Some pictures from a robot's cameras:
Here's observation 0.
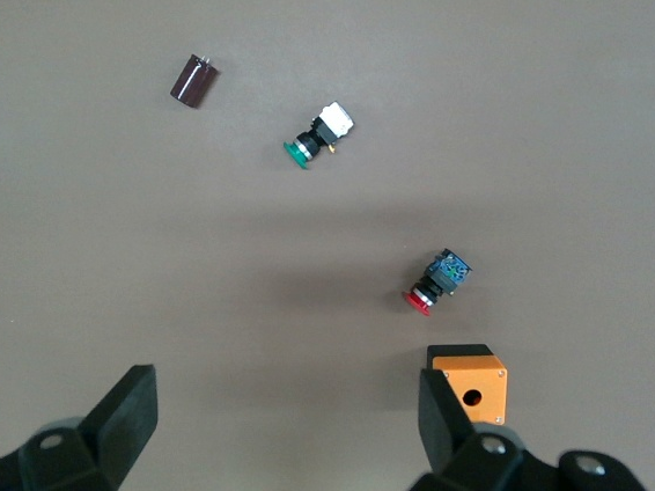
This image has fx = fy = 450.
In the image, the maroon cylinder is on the left.
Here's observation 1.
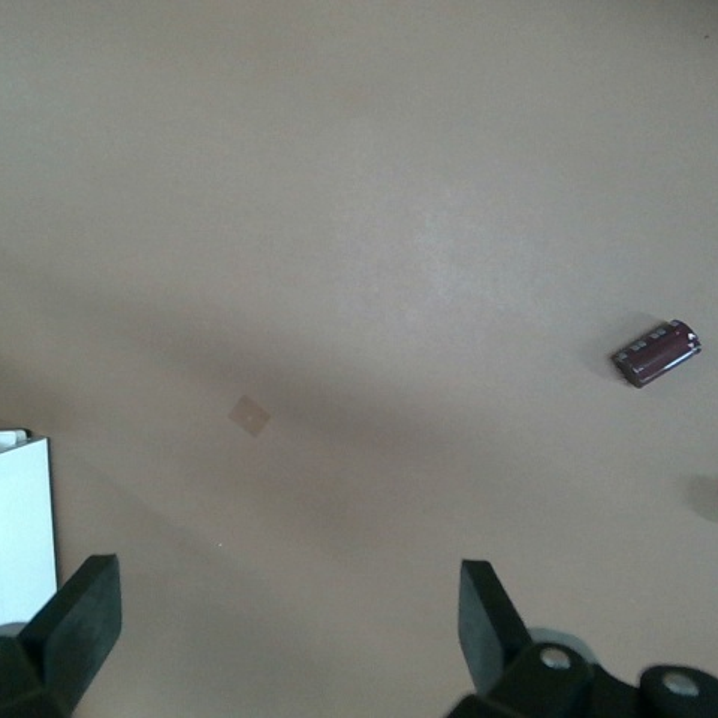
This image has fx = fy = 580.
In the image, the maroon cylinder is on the right.
